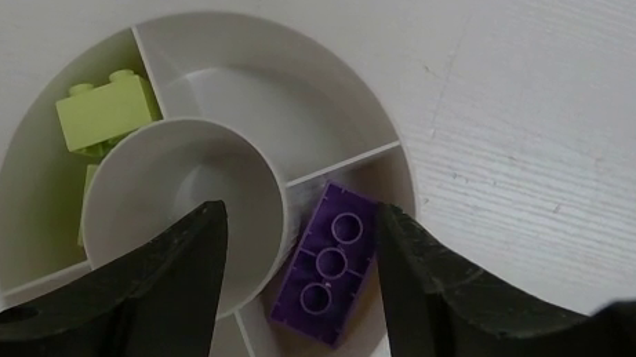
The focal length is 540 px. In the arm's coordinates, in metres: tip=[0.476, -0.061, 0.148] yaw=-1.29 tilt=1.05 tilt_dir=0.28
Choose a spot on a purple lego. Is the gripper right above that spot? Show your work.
Purple lego: at (334, 257)
Where the gripper would land: (298, 216)
Offset right in the picture ≈ 0.014 m
Offset up in the picture ≈ -0.014 m
Picture right, in the arm's axes = (cos(yaw), sin(yaw)) = (cos(-1.29), sin(-1.29)) = (0.277, -0.961)
Picture up, in the arm's axes = (-sin(yaw), cos(yaw)) = (0.961, 0.277)
Move = offset right * picture right + offset up * picture up = 0.014 * (0.277, -0.961) + (-0.014) * (0.961, 0.277) = (-0.010, -0.017) m
Target = tip + move = (0.476, -0.061) + (-0.010, -0.017) = (0.466, -0.078) m
Length of the move = sqrt((-0.010)^2 + (-0.017)^2) = 0.01972 m
Lined up (within 0.02 m)? 0.01972 < 0.02, so yes
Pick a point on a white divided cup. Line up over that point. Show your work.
White divided cup: at (224, 171)
Where the gripper would land: (298, 216)
Offset right in the picture ≈ -0.036 m
Offset up in the picture ≈ 0.025 m
Picture right, in the arm's axes = (cos(yaw), sin(yaw)) = (cos(-1.29), sin(-1.29)) = (0.277, -0.961)
Picture up, in the arm's axes = (-sin(yaw), cos(yaw)) = (0.961, 0.277)
Move = offset right * picture right + offset up * picture up = -0.036 * (0.277, -0.961) + 0.025 * (0.961, 0.277) = (0.014, 0.042) m
Target = tip + move = (0.476, -0.061) + (0.014, 0.042) = (0.490, -0.019) m
Length of the move = sqrt(0.014^2 + 0.042^2) = 0.044 m
Lined up before moving (within 0.02 m)? 0.044 >= 0.02, so no
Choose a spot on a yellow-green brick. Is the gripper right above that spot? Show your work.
Yellow-green brick: at (98, 116)
Where the gripper would land: (298, 216)
Offset right in the picture ≈ -0.072 m
Offset up in the picture ≈ 0.038 m
Picture right, in the arm's axes = (cos(yaw), sin(yaw)) = (cos(-1.29), sin(-1.29)) = (0.277, -0.961)
Picture up, in the arm's axes = (-sin(yaw), cos(yaw)) = (0.961, 0.277)
Move = offset right * picture right + offset up * picture up = -0.072 * (0.277, -0.961) + 0.038 * (0.961, 0.277) = (0.017, 0.080) m
Target = tip + move = (0.476, -0.061) + (0.017, 0.080) = (0.493, 0.019) m
Length of the move = sqrt(0.017^2 + 0.080^2) = 0.082 m
Lined up (within 0.02 m)? 0.082 >= 0.02, so no
